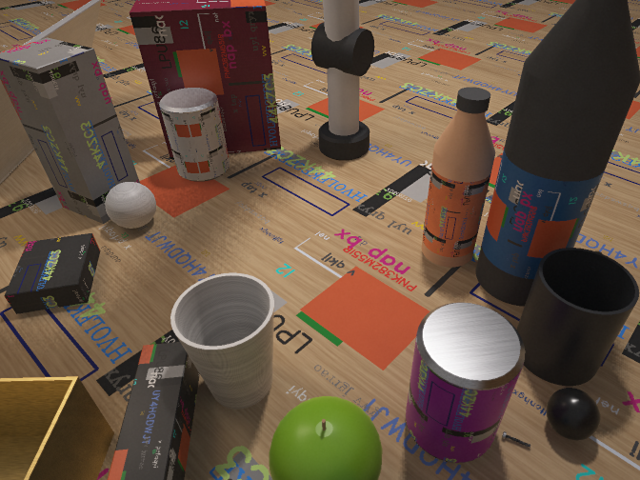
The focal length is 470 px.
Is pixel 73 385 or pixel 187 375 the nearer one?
pixel 73 385

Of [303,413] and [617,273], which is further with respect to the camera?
[617,273]

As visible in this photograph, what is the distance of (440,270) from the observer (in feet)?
1.725

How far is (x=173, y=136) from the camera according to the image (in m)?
0.644

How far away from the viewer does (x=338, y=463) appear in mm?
301

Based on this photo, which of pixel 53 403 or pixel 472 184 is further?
pixel 472 184

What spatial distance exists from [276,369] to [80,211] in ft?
1.185

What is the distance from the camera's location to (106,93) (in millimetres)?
564

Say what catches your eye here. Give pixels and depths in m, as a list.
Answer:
- mug (567, 328): 0.366 m
- ball (130, 205): 0.572 m
- bottle (459, 182): 0.457 m

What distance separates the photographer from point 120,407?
419 millimetres

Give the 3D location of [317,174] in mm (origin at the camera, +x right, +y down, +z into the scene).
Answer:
(-2, -95, 689)

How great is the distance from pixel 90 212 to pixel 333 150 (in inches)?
13.20

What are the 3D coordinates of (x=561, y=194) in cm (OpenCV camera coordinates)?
(20.6, -3.9, 38.9)

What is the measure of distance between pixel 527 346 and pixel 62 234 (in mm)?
545

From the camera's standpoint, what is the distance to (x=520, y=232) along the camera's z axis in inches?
16.84

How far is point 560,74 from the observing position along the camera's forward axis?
339 millimetres

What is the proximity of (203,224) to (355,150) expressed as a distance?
0.816ft

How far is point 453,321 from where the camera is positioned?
33.1 cm
